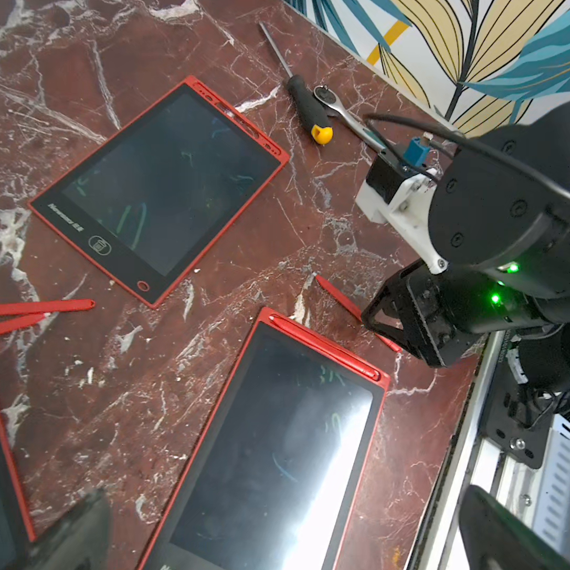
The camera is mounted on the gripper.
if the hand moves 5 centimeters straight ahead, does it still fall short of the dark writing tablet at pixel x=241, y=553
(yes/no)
Yes.
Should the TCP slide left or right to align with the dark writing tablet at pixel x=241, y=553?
Left.
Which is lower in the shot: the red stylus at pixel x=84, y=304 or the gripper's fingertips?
The gripper's fingertips.
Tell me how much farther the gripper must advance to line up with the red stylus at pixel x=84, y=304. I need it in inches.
8 inches.
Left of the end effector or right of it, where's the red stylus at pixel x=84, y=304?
Left.
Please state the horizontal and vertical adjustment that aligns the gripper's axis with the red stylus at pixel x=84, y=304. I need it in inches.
Left by 7 inches; down by 2 inches.
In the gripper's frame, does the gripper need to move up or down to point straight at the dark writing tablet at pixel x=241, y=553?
Down.
